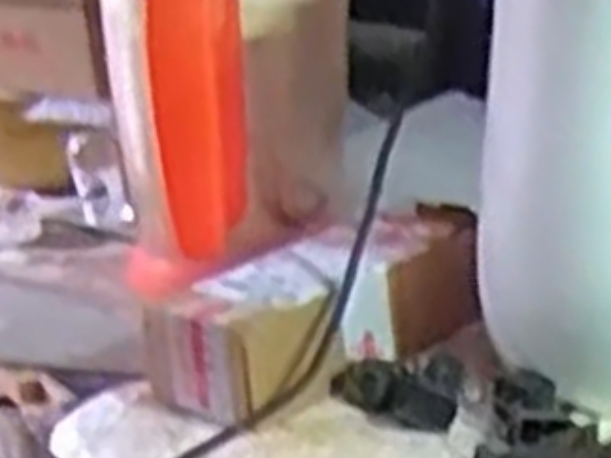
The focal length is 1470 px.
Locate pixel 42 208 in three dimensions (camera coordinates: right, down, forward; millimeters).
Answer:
(-192, -15, 1081)

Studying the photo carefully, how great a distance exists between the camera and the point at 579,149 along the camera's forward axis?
0.749m

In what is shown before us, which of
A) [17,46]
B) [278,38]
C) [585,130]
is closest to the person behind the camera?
[585,130]

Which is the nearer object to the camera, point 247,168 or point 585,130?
point 585,130

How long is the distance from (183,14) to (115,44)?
121 millimetres

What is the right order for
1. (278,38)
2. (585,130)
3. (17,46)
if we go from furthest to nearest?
(17,46), (278,38), (585,130)

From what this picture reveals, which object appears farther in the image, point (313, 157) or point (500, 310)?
point (313, 157)

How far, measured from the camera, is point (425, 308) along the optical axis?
86.0cm

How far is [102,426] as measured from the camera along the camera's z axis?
2.508 ft

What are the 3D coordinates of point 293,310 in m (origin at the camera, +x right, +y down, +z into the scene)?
(-0.006, 0.042, 0.771)

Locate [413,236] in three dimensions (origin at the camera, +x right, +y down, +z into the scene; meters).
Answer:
(0.065, 0.004, 0.876)

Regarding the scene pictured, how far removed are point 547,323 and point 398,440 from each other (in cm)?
10.6

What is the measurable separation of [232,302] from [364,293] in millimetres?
76

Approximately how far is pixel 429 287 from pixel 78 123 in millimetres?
364

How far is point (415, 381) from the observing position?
75.7cm

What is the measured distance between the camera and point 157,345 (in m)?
0.777

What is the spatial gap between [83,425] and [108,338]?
15.8 cm

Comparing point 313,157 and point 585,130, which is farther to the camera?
point 313,157

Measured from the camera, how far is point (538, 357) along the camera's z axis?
30.83 inches

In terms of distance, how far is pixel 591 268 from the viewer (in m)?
0.766

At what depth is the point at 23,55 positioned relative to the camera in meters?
1.140

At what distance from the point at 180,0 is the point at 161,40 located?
0.034 meters

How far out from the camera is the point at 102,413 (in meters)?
0.775
